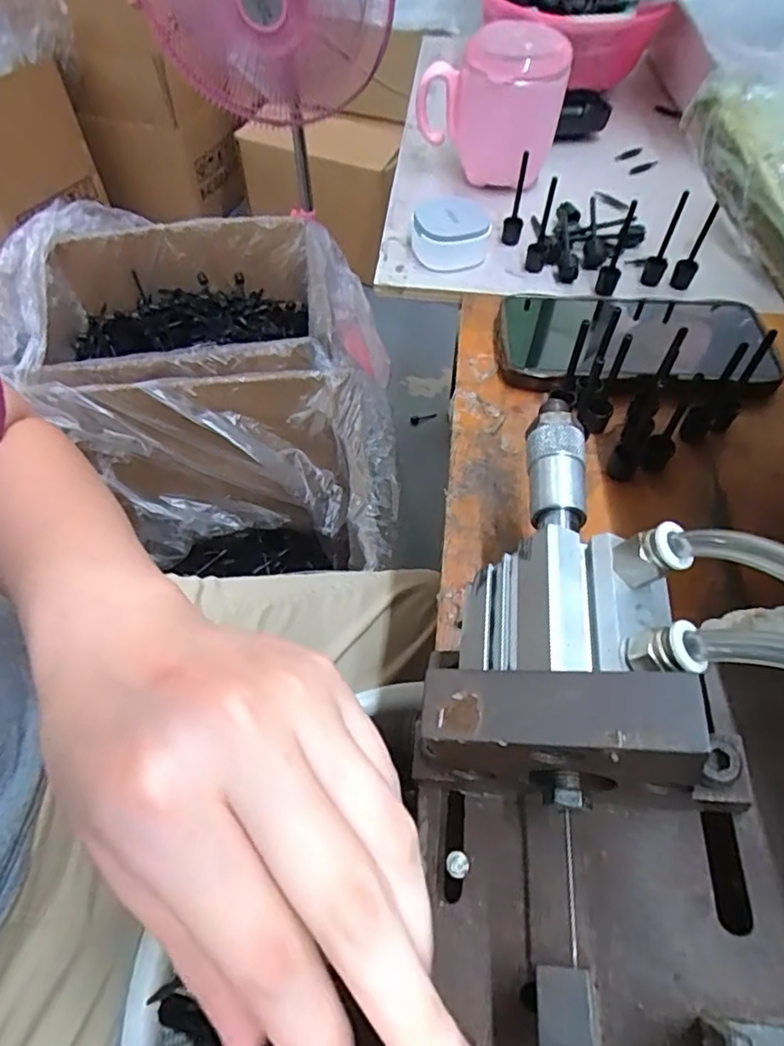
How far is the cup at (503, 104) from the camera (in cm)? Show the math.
Endpoints: (494, 21), (493, 188)
Physical span: about 13.1 cm
Span in the image = sqrt((494 - 493)^2 + (188 - 21)^2) = 167 px
Focal length: about 590 px
Depth = focal length * physical span / span in the image = 590 * 13.1 / 167 = 46.3 cm
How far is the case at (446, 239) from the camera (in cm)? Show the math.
Endpoints: (409, 232), (491, 232)
Physical span: about 6.0 cm
Span in the image = 491 - 409 = 82 px
Depth = focal length * physical span / span in the image = 590 * 6.0 / 82 = 43.2 cm
